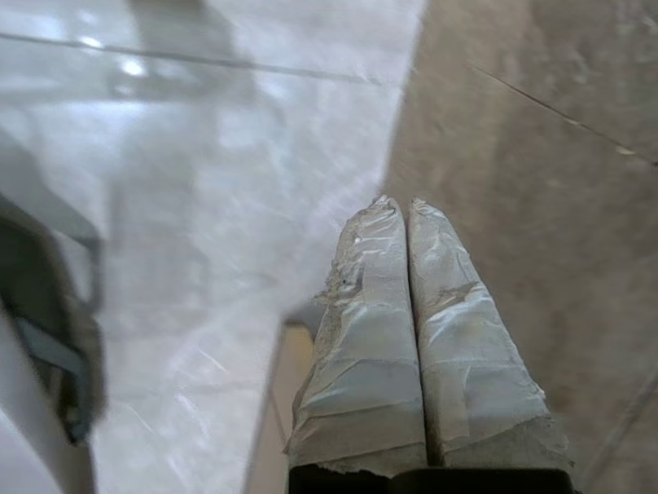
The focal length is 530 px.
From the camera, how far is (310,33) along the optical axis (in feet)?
2.19

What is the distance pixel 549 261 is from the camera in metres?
0.49

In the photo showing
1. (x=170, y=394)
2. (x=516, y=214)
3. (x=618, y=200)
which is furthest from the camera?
(x=170, y=394)

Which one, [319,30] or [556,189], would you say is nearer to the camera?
[556,189]

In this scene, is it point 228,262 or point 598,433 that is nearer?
point 598,433

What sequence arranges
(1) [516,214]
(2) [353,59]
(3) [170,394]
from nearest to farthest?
(1) [516,214], (2) [353,59], (3) [170,394]

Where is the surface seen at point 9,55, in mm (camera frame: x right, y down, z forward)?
(-350, -210, 590)

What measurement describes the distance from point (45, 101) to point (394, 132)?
17.86 inches

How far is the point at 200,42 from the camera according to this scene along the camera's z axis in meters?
0.64

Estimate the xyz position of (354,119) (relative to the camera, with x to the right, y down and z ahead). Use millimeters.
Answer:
(36, -182, 750)

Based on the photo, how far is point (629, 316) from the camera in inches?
16.34

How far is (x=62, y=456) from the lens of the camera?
2.197 ft

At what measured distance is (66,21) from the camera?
0.59m

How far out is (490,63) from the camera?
564 mm

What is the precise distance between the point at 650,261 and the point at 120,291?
0.71 meters

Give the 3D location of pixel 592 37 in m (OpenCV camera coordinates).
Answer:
(0.225, -0.179, 0.436)

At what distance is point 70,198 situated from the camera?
27.60 inches

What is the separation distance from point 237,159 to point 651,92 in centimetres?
51.1

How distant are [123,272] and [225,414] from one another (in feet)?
1.38

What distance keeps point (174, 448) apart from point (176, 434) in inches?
1.86

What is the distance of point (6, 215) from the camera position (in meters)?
0.69

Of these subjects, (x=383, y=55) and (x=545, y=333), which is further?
(x=383, y=55)

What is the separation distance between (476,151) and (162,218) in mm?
443
